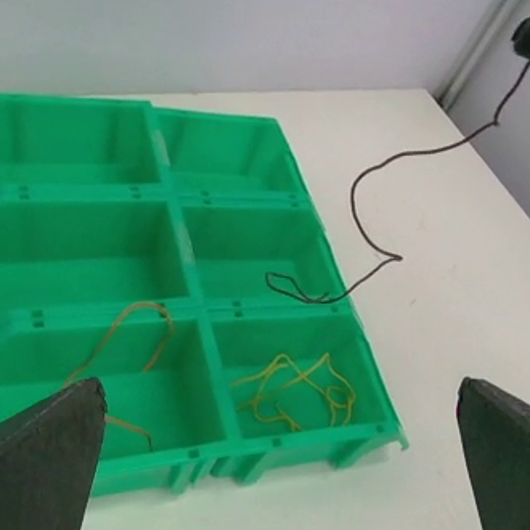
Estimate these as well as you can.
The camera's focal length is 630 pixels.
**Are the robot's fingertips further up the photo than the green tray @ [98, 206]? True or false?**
False

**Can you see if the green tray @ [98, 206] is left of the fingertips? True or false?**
True

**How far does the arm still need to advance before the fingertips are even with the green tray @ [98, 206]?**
~32.1 cm

